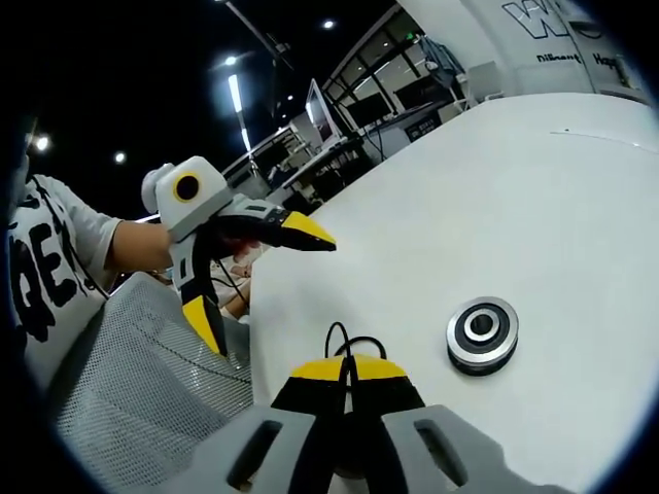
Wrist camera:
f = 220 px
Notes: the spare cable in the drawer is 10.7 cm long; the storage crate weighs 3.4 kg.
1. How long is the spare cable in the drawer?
The spare cable in the drawer is 10.7 cm long.
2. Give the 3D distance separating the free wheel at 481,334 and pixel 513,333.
18 millimeters
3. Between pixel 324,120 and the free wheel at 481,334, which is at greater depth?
pixel 324,120
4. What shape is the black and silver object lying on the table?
Round, with a hole in the middle.
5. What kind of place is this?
An indoor office or workshop.
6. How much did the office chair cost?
I can't tell the chair's price from a photo.
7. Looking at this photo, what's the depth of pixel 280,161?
3115 millimeters
